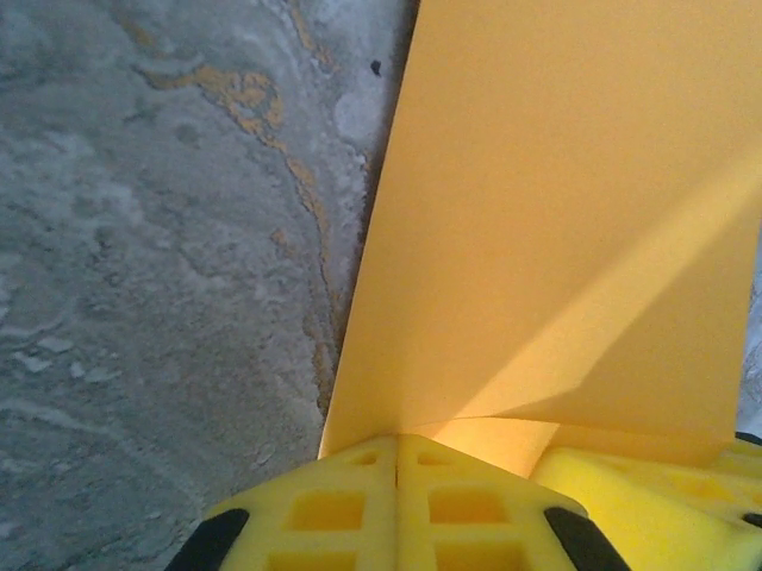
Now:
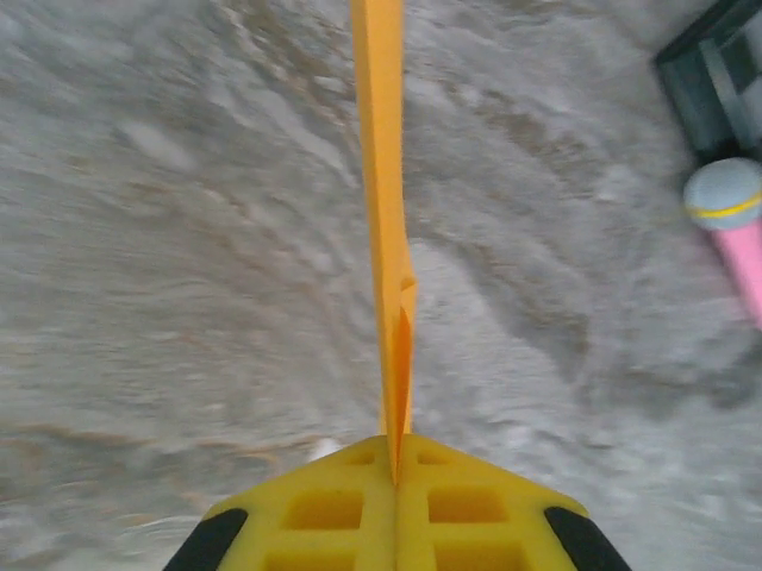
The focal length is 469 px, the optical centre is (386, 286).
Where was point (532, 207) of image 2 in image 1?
out of view
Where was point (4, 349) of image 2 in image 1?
out of view
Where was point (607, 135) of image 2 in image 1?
out of view
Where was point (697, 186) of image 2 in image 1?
out of view
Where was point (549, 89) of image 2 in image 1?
out of view
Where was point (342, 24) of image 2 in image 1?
out of view
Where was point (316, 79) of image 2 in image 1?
out of view
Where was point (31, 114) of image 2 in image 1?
out of view
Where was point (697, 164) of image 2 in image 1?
out of view
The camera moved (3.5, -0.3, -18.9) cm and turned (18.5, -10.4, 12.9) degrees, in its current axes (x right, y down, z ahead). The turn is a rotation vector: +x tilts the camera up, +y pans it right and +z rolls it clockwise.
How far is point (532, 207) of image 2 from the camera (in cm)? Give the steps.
In image 1: out of view, so can't triangulate
Estimated depth ≈ 31.8 cm
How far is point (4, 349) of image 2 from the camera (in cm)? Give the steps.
In image 1: out of view, so can't triangulate
Estimated depth ≈ 19.2 cm
